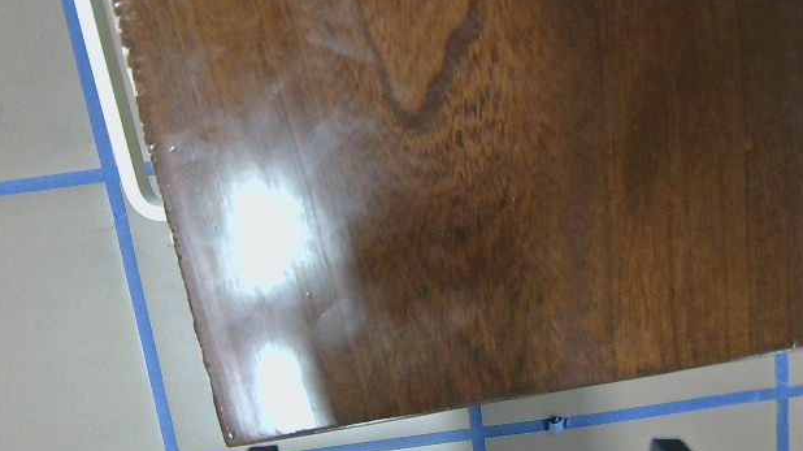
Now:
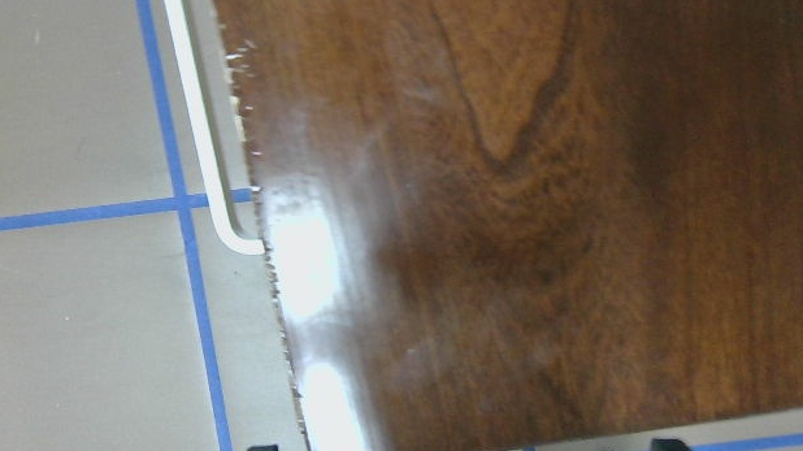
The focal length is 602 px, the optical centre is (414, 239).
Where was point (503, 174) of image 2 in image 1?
[415, 127]
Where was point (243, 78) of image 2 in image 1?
[133, 27]
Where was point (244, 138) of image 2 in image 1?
[137, 92]
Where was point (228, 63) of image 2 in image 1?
[116, 10]
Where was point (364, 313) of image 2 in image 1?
[273, 277]
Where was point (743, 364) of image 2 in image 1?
[665, 320]
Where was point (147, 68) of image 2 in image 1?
[66, 30]
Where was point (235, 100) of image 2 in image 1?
[126, 51]
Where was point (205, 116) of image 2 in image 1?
[109, 73]
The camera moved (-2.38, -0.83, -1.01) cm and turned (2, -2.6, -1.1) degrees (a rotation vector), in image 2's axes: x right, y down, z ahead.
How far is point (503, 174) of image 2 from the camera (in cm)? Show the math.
Match in image 1: (415, 127)
Lens distortion: small
With the camera's turn undone = (415, 127) rotated by (-2, 2.6, 1.1) degrees = (444, 149)
Parallax in x = 444 − 503 = -59 px
Pixels from centre = 444 − 414 = 30 px
Depth = (focal length × move right − pixels from centre × move ahead) / parallax = (602 × (-2.38) − 30 × (-1.01)) / (-59) = (-1432.76 − (-30.3)) / (-59) = -1402.46 / (-59) = 23.8 cm
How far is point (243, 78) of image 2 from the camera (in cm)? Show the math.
Match in image 1: (133, 27)
Lens distortion: small
With the camera's turn undone = (133, 27) rotated by (-2, 2.6, 1.1) degrees = (172, 49)
Parallax in x = 172 − 243 = -71 px
Pixels from centre = 172 − 414 = -242 px
Depth = (focal length × move right − pixels from centre × move ahead) / parallax = (602 × (-2.38) − (-242) × (-1.01)) / (-71) = (-1432.76 − 244.42) / (-71) = -1677.18 / (-71) = 23.6 cm
